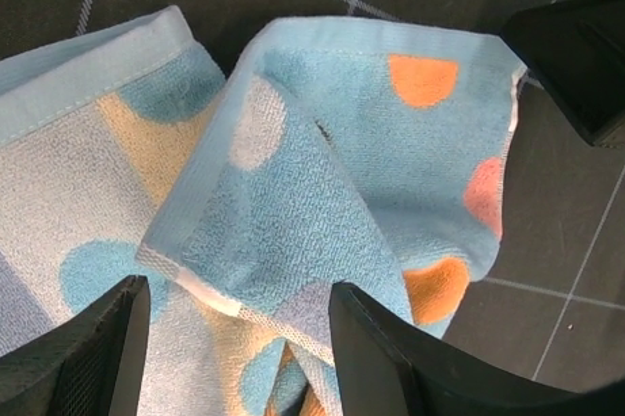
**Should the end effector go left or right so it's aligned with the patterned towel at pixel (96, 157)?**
Left

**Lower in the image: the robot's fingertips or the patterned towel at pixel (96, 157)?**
The robot's fingertips

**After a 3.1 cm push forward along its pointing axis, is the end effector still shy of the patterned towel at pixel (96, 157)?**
Yes

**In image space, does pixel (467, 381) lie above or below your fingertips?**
Below

